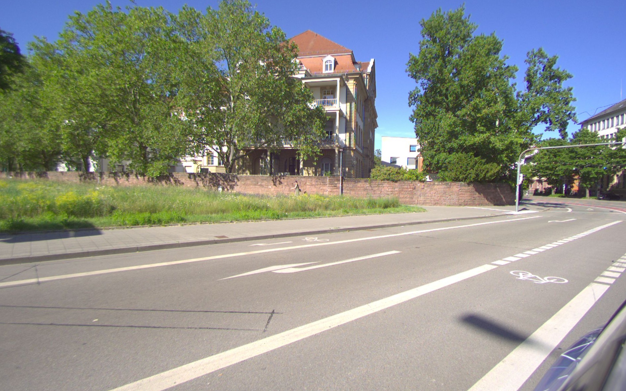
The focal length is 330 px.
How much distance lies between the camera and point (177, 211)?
13.2 m

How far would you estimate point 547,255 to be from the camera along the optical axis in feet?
26.8

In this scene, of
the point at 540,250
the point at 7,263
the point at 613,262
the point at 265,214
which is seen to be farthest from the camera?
the point at 265,214

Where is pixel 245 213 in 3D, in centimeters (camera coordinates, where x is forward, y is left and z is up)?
(1352, 279, -72)

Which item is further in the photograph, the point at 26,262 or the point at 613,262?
the point at 613,262

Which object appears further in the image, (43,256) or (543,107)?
(543,107)

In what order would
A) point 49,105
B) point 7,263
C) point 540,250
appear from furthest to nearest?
point 49,105
point 540,250
point 7,263

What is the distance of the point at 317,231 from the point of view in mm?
11838

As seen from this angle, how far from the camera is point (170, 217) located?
1153 cm

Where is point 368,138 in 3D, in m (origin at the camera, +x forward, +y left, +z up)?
(53.48, -9.03, 8.87)

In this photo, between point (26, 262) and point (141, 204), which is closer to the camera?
point (26, 262)

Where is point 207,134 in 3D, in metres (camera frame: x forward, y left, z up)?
(33.09, 10.68, 5.93)

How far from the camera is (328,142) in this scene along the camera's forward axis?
141 feet

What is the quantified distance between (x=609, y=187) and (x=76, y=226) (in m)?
102

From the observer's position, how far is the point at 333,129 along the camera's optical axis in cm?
4278

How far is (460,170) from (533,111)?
8.67 m

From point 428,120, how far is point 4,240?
131 ft

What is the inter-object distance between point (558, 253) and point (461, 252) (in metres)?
2.45

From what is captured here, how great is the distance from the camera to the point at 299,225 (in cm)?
1248

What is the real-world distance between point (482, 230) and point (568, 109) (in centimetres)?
2421

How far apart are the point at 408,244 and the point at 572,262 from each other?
373 centimetres

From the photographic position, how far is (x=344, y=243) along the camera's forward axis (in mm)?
9555

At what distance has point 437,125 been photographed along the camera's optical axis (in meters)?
39.5
